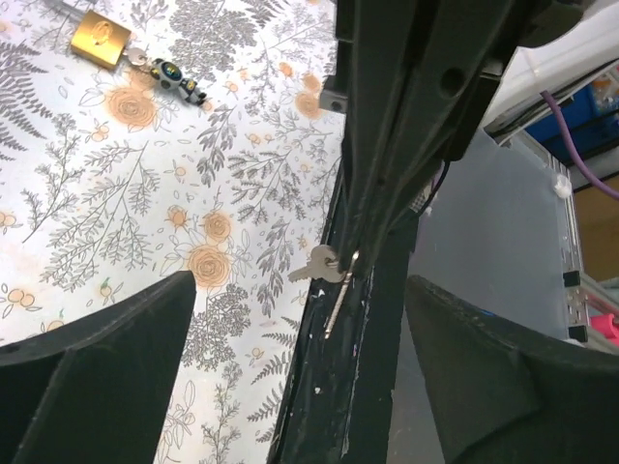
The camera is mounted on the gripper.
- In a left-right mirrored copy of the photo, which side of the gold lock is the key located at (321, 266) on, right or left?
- left
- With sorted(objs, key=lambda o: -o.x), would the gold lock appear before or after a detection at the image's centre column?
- after
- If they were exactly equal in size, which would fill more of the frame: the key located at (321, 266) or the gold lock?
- the key
